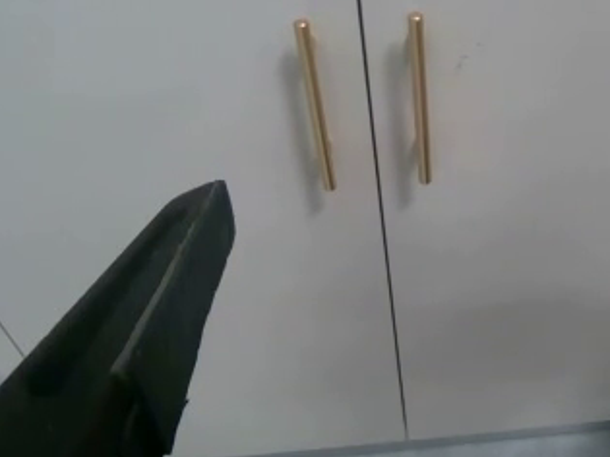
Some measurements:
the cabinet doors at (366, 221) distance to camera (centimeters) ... 58.9
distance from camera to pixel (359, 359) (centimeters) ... 72.3
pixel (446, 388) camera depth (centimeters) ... 75.9
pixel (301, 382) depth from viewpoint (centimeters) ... 75.0
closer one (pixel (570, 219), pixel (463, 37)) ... pixel (463, 37)
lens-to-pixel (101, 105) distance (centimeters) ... 52.1
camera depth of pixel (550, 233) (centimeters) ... 59.2
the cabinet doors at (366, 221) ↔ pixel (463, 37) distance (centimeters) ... 19.4
